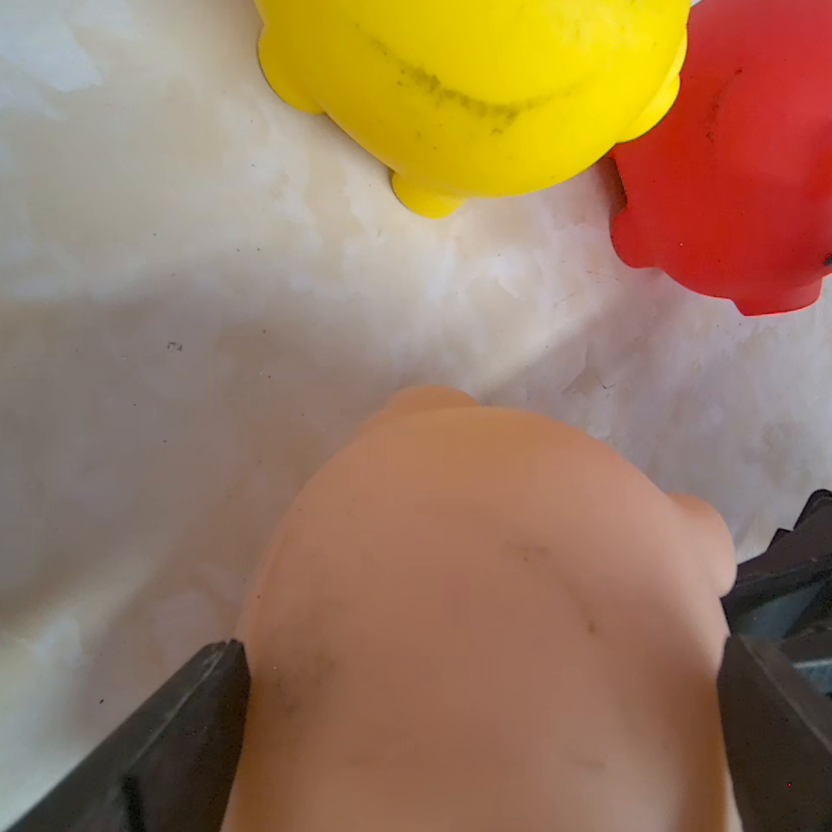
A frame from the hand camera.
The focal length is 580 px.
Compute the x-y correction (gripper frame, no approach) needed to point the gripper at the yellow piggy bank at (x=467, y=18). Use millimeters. left 2 mm; up 92 mm
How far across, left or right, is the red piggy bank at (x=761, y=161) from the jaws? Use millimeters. right 99 mm
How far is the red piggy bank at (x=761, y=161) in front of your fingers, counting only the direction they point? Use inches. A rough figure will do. 6 in
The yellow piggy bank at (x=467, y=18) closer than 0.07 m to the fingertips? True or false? false
